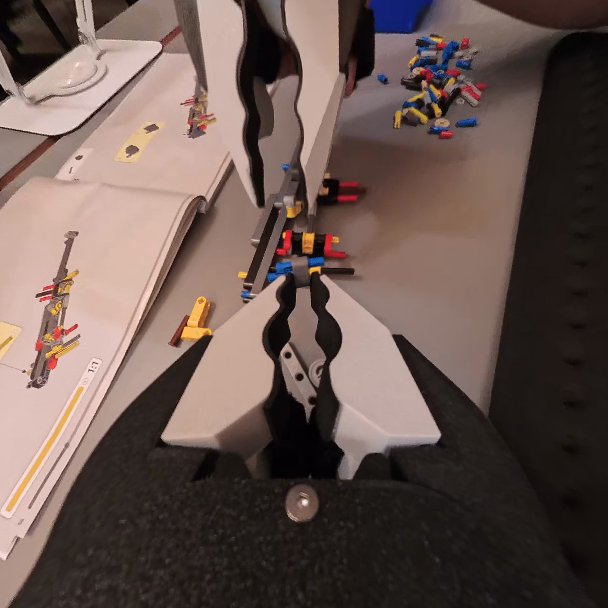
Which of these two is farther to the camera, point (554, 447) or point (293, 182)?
point (293, 182)

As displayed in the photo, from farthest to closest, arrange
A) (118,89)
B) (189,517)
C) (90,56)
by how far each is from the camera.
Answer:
(90,56) > (118,89) > (189,517)

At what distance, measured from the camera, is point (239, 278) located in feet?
0.707

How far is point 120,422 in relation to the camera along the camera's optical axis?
0.067 meters

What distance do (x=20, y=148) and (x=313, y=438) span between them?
0.483 meters

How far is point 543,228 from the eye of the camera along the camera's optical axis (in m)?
0.182

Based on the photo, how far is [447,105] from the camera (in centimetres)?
27.1

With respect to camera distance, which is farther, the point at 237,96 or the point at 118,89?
the point at 118,89

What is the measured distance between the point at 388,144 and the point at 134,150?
0.265 m

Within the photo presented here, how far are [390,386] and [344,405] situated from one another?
15 mm

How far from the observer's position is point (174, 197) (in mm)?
241

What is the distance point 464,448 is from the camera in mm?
61

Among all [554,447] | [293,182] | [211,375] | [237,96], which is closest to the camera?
[211,375]

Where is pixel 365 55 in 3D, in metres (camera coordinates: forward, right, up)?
(0.168, 0.037, 0.147)

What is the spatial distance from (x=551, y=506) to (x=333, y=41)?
228mm

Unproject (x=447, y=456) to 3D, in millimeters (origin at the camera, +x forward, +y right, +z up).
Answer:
(60, 32, -34)

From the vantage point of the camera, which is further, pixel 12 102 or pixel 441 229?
pixel 12 102

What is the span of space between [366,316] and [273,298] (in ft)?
0.126

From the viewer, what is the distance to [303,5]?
0.130 m

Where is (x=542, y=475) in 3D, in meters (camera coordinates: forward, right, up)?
(0.120, 0.106, -0.076)

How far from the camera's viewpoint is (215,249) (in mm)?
232

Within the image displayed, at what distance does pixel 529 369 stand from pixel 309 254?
14.9cm

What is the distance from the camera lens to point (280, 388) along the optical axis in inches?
3.04
